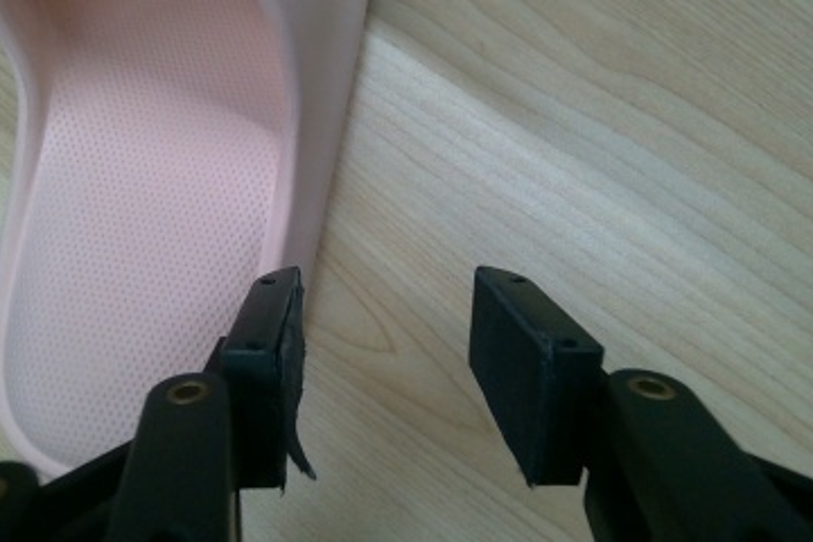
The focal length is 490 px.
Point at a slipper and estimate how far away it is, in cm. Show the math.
Pixel: (184, 95)
Opposite edges: (3, 238), (317, 238)
Span in the image = 317 - 3 = 314 px
Real span ~ 9.0 cm
Depth = focal length * real span / span in the image = 490 * 9.0 / 314 = 14.0 cm
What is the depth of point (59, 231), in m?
0.14
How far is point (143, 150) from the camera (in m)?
0.14
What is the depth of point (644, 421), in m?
0.06
